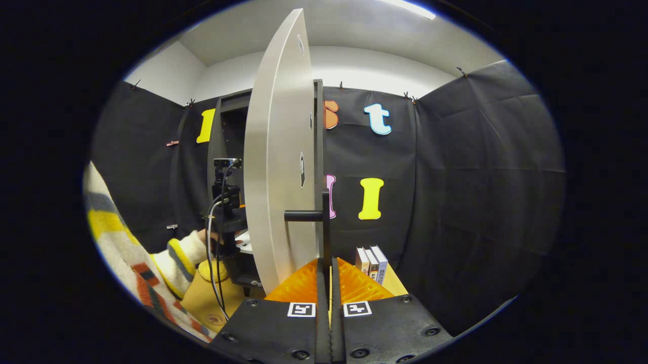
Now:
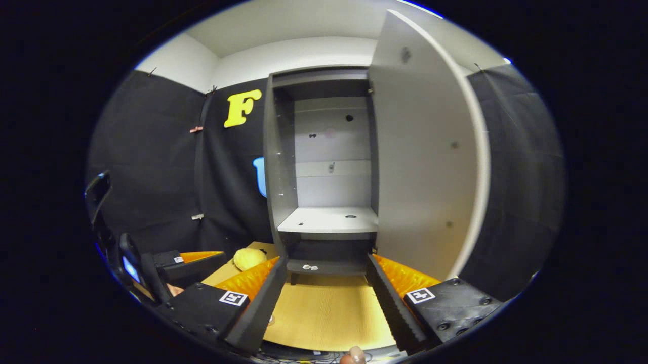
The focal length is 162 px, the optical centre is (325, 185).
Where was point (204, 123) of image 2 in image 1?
[180, 137]
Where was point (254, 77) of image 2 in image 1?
[228, 91]
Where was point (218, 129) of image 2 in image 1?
[191, 144]
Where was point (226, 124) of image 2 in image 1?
[198, 140]
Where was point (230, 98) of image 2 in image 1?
[203, 113]
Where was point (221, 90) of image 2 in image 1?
[198, 104]
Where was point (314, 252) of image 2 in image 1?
hidden
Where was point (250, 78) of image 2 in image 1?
[224, 92]
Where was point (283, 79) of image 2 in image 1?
[230, 101]
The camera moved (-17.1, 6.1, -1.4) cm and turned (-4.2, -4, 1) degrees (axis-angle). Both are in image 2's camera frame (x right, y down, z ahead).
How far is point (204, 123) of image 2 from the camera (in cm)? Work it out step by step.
Match in image 1: (180, 137)
Lens distortion: too large to triangulate
Depth by eye ~ 90.2 cm
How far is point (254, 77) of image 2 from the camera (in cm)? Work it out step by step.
Match in image 1: (228, 91)
Lens distortion: too large to triangulate
Depth by eye ~ 92.2 cm
